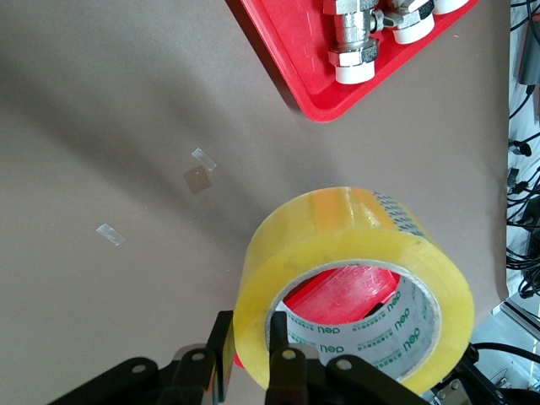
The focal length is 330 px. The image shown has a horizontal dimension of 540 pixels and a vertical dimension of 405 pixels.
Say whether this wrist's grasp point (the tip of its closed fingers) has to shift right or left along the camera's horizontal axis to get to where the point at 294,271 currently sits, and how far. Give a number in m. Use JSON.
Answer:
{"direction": "right", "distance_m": 0.019}

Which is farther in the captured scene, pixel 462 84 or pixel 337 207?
pixel 462 84

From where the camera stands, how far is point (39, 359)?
41.0 centimetres

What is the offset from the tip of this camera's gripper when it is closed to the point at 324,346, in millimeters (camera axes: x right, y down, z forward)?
(40, 18, 22)

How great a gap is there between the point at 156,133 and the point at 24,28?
0.406 feet

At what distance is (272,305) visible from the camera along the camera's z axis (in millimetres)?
140

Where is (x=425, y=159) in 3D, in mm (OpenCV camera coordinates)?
(241, -73, 513)

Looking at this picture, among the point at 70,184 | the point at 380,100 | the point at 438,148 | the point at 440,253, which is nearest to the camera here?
the point at 440,253

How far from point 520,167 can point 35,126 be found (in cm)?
78.5

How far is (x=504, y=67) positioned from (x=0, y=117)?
62.4 centimetres

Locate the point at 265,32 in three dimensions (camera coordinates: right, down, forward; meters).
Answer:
(-0.007, -0.157, 0.293)

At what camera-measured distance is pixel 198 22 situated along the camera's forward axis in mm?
290

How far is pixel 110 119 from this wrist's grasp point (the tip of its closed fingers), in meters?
0.242

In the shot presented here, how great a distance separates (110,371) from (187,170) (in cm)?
27.1

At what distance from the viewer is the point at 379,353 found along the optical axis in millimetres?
174

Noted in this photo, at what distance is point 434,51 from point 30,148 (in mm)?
462

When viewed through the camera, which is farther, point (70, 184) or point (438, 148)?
point (438, 148)

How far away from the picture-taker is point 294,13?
0.316 m

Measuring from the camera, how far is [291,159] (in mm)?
408

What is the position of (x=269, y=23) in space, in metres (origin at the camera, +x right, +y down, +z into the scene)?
(-0.003, -0.171, 0.304)

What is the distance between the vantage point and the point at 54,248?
0.343 m

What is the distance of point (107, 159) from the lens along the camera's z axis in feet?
1.045

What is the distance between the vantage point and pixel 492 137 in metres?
0.554

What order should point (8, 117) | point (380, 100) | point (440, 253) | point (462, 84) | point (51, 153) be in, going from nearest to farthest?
1. point (440, 253)
2. point (8, 117)
3. point (51, 153)
4. point (380, 100)
5. point (462, 84)

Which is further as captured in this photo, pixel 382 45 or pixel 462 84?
pixel 462 84

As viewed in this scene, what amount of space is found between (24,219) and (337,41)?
14.08 inches

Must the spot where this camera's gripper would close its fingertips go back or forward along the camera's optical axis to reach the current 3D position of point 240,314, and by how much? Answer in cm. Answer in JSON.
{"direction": "back", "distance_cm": 2.1}
